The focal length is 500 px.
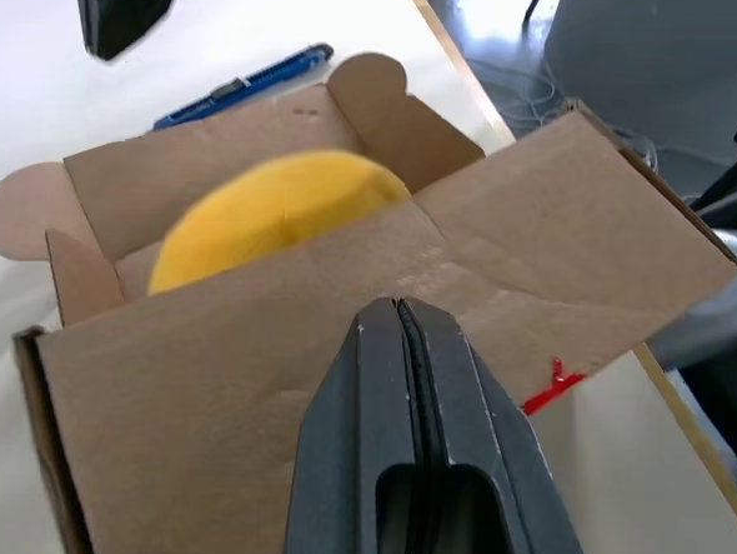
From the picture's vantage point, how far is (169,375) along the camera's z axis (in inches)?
4.08

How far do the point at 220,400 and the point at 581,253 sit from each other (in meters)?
0.098

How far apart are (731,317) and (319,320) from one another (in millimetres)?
350

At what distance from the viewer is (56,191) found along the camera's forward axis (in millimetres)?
247

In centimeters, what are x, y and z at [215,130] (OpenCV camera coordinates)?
(-8.5, -8.2, 27.4)

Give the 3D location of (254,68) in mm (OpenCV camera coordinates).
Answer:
(-73, -134, 316)

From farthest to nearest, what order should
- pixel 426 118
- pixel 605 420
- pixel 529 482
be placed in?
pixel 426 118, pixel 605 420, pixel 529 482

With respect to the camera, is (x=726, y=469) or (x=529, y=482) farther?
(x=726, y=469)

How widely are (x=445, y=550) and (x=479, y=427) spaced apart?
0.017 metres

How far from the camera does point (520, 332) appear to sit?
11.9 cm

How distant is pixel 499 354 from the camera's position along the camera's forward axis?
0.379 feet

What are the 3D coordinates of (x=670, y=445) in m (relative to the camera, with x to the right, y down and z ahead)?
(0.108, 0.060, 0.174)

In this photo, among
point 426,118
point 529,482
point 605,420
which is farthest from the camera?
point 426,118

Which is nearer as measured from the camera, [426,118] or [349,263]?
[349,263]

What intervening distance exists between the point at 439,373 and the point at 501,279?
2.56 inches

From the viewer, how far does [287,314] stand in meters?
0.114

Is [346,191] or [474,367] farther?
[346,191]

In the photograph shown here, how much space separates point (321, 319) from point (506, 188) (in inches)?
2.77

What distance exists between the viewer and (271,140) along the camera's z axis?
27.2 centimetres

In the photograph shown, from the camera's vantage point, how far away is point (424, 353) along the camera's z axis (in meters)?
0.072

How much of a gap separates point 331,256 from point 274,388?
0.126 ft

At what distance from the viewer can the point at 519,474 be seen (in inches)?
2.28

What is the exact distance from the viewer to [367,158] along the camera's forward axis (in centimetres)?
26.7
